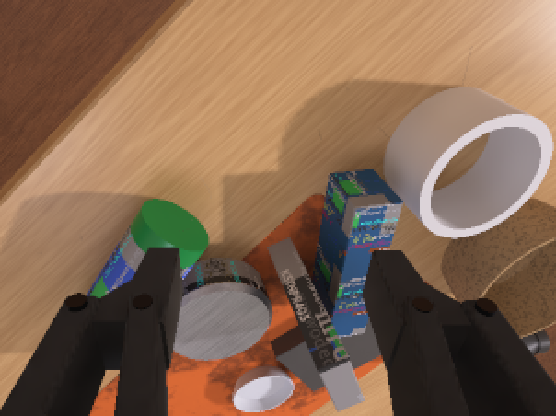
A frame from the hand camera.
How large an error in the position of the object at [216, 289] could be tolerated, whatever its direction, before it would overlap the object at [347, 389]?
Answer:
1.4 cm
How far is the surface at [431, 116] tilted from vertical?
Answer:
0 deg
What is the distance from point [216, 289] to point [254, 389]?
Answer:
19.1 cm
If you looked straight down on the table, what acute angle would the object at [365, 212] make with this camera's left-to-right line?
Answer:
86 deg
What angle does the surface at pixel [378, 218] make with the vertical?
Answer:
90 deg
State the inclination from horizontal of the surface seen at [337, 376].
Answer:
0 deg
